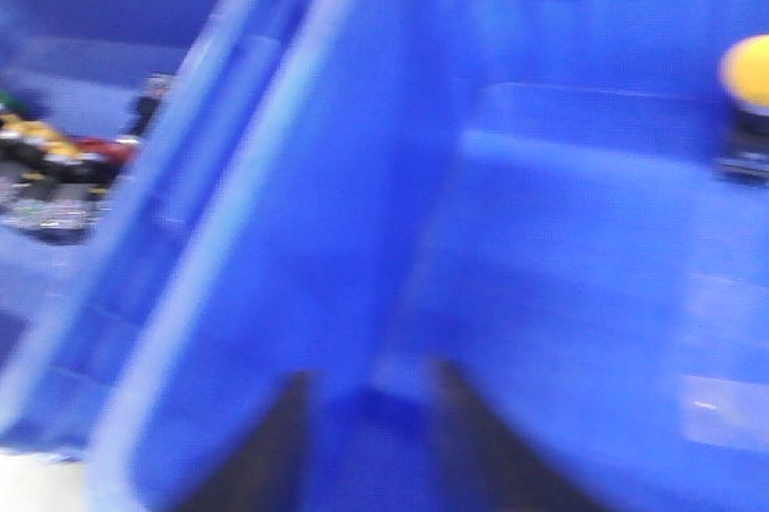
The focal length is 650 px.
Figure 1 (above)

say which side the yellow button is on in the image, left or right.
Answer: Right.
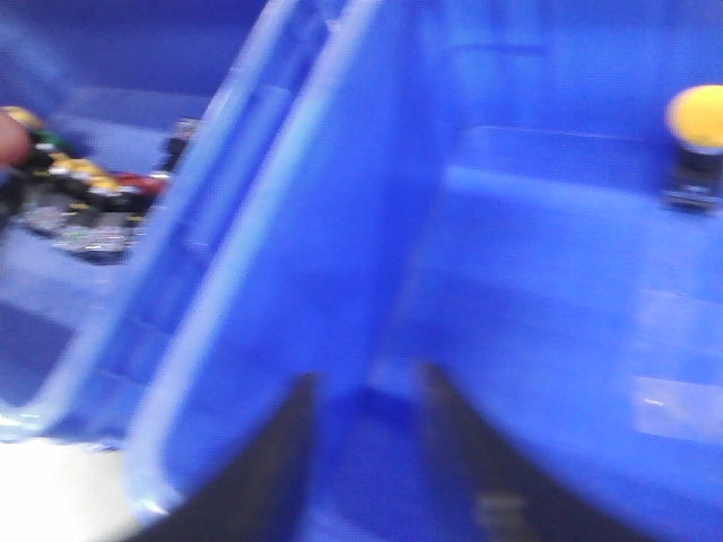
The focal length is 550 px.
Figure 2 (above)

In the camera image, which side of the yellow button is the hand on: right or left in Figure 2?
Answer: Left.
